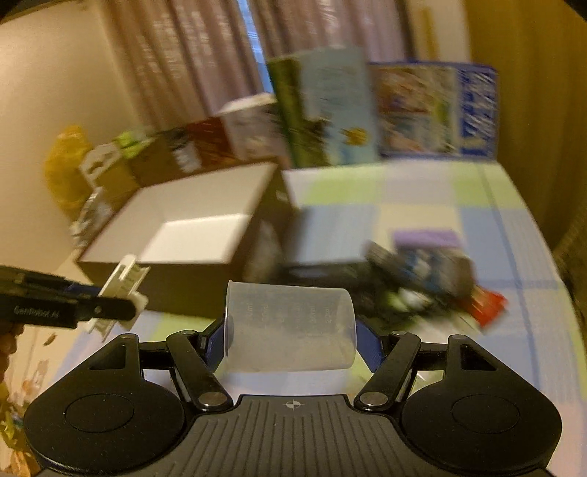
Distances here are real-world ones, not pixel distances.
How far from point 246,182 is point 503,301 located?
0.445 m

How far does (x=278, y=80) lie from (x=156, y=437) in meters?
0.588

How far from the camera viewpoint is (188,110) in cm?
146.7

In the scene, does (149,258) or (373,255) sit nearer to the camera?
(373,255)

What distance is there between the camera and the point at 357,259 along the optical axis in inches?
15.30

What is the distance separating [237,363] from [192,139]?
656 mm

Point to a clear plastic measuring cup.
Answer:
[289, 326]

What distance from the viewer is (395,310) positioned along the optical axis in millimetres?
278

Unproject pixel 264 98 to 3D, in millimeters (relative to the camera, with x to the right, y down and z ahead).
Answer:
(-66, -354, 554)

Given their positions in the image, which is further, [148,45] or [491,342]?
[148,45]

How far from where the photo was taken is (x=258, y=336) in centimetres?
12.2

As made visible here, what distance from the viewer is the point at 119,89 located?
1.422 m

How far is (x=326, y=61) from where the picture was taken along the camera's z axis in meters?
0.431

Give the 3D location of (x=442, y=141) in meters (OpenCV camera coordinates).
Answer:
(0.328, -0.248, 0.506)

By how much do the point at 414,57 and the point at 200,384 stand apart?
1525mm

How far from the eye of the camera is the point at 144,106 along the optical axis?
1552 millimetres

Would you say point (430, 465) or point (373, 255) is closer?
point (430, 465)

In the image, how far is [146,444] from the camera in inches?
1.48
